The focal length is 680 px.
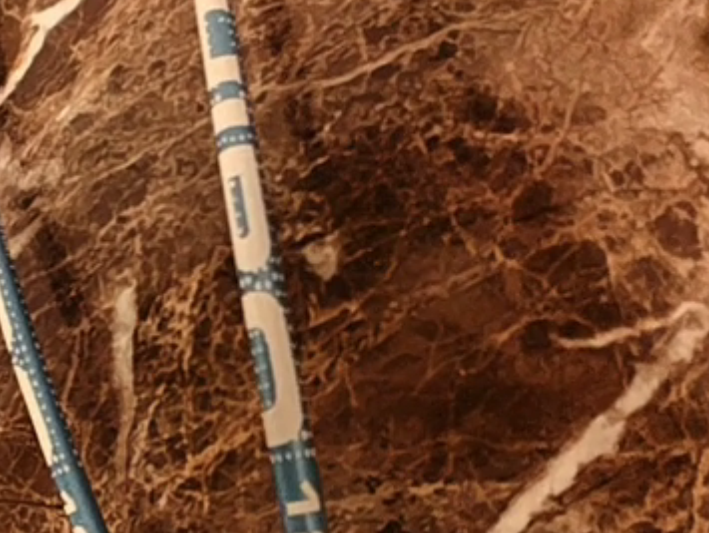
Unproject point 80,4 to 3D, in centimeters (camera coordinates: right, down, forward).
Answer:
(-6.9, -6.9, 15.8)

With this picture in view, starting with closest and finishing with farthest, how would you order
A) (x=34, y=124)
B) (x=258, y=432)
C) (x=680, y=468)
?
(x=680, y=468), (x=258, y=432), (x=34, y=124)

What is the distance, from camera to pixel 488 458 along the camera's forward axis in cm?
11.5

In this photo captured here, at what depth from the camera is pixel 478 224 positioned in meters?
0.122

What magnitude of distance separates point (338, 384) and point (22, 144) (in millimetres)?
101

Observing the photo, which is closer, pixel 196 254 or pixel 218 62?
pixel 218 62

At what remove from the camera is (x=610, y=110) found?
11.7 cm

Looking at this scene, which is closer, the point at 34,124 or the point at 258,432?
the point at 258,432

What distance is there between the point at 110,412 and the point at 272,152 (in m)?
0.065

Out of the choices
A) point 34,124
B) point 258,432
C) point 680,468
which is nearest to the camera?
point 680,468

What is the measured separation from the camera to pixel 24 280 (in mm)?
151

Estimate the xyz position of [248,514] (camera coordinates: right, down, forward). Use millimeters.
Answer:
(-20, 48, 126)

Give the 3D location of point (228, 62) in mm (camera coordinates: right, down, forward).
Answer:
(-21, -36, 115)

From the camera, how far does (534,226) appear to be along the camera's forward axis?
119 mm

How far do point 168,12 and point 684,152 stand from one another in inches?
4.50

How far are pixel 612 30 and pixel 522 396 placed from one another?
7.0 cm

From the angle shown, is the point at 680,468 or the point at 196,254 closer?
the point at 680,468

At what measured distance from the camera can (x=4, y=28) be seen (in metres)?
0.166

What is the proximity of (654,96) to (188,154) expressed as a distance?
94mm

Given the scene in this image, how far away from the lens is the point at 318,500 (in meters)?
0.096

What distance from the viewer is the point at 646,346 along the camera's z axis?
4.34 inches

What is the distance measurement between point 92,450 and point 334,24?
0.343 feet

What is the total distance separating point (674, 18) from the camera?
116 mm
